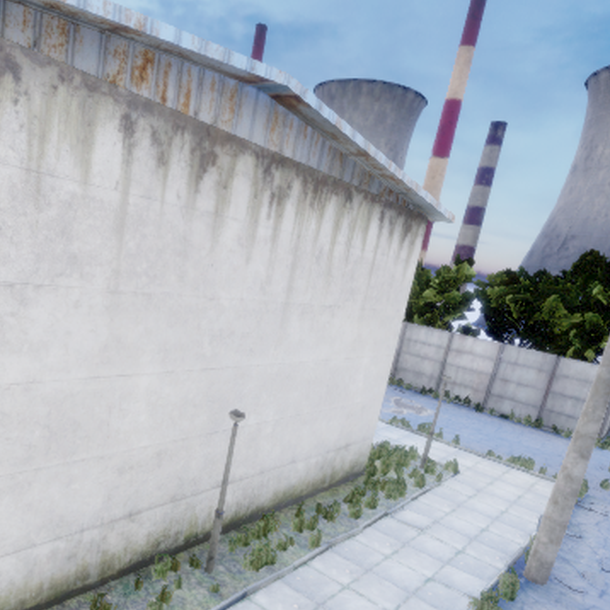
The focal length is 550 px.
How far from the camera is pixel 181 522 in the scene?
10.2 metres

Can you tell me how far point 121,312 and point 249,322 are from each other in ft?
10.5

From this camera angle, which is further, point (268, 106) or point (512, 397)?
point (512, 397)

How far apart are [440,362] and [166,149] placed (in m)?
27.5

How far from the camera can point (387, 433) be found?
2277 cm

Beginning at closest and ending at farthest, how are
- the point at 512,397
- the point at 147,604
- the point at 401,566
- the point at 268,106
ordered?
the point at 147,604, the point at 268,106, the point at 401,566, the point at 512,397

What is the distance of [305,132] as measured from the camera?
11176 mm

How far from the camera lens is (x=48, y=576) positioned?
771 centimetres

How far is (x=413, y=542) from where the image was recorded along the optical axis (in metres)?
13.3

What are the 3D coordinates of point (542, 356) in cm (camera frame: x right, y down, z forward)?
(1223, 301, 3091)

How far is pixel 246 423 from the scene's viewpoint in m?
11.4

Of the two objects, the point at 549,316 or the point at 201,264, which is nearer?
the point at 201,264

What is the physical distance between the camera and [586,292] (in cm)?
3465

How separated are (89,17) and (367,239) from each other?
28.4 feet

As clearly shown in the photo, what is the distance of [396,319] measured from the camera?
54.4 ft

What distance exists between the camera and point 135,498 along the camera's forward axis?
29.7 feet

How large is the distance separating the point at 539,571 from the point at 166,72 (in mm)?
12737

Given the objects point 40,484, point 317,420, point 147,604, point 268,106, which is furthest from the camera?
point 317,420

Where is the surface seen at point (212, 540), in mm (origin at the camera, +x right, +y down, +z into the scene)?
(-1790, 4569, 9855)

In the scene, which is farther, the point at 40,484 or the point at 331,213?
the point at 331,213

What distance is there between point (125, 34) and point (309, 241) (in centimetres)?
574

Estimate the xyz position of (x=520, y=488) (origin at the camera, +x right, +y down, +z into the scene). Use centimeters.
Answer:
(729, 641, 1935)

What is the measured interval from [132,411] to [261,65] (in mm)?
5747
